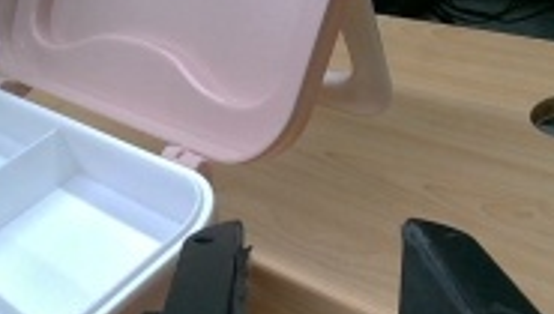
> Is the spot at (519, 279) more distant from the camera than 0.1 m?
yes
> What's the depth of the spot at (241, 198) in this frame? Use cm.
approximately 42.4 cm
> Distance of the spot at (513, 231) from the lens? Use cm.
approximately 35.2 cm
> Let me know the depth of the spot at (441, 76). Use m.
approximately 0.494 m
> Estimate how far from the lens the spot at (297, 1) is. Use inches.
approximately 10.0 in
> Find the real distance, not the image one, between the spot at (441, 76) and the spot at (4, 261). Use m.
approximately 0.348 m
